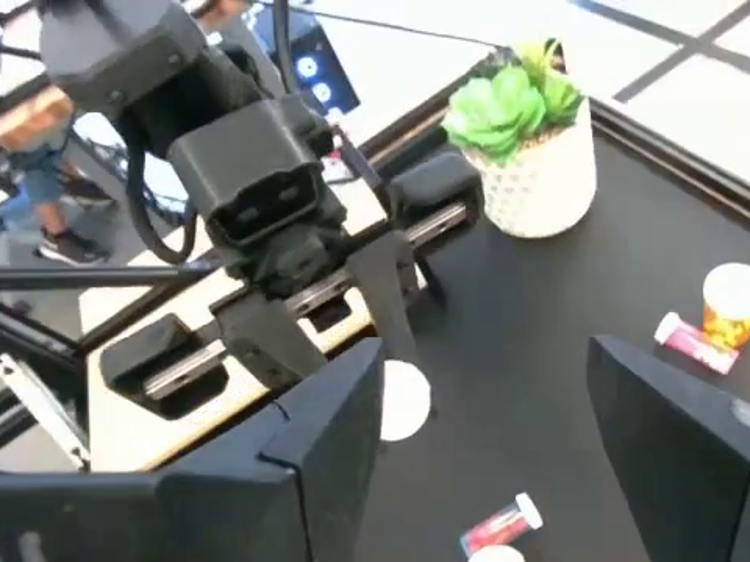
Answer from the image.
<question>distance from fingertips to the white cap near (736, 283) (m)? Tell me briefly.</question>
<answer>Something like 0.357 m.</answer>
